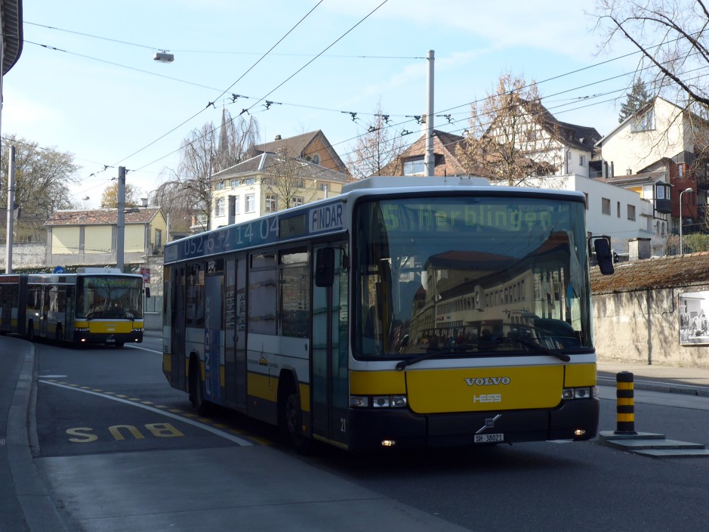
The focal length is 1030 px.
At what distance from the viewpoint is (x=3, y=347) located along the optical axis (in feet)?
121

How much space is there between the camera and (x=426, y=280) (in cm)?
952

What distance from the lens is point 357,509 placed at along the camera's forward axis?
27.2 feet

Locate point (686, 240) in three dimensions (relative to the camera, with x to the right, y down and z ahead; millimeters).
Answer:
(19491, -1484, 60086)

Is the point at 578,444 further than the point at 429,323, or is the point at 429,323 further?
the point at 578,444

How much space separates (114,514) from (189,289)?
26.4 ft

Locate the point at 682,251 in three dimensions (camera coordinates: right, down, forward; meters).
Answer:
(18.08, -0.81, 56.40)

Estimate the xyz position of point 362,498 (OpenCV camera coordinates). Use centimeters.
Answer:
(6, 198, 879)

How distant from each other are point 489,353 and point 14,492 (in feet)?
14.7

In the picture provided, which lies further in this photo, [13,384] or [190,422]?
[13,384]

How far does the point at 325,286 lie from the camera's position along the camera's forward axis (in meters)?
9.95

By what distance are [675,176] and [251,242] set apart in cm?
6956

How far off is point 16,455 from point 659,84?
52.8 ft

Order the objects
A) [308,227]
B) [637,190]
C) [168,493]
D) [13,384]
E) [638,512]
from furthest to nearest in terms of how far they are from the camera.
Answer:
[637,190], [13,384], [308,227], [168,493], [638,512]

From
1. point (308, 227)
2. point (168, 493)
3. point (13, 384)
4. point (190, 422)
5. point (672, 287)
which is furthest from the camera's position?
point (672, 287)

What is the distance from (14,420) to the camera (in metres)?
15.0

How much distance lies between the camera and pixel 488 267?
9711 millimetres

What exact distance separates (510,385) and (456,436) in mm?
709

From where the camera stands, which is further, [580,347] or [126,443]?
[126,443]

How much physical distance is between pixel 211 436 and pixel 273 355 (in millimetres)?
2155

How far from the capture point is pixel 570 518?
770 centimetres

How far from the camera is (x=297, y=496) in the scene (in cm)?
896

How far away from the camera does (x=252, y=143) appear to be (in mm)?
67795
